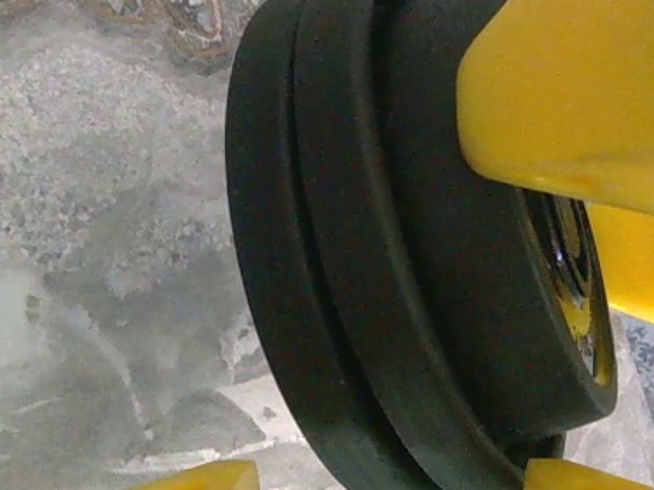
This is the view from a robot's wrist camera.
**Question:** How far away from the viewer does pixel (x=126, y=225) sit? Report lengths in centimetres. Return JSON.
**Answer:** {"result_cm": 14.8}

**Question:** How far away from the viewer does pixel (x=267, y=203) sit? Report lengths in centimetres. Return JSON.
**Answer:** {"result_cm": 8.4}

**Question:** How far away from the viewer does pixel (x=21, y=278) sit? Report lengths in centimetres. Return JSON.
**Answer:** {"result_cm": 13.0}

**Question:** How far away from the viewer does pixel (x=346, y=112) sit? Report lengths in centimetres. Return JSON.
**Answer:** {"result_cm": 7.9}

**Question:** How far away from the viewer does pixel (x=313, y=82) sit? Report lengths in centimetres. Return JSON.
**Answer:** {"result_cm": 8.2}

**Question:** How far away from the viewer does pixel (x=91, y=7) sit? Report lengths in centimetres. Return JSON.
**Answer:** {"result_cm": 15.2}

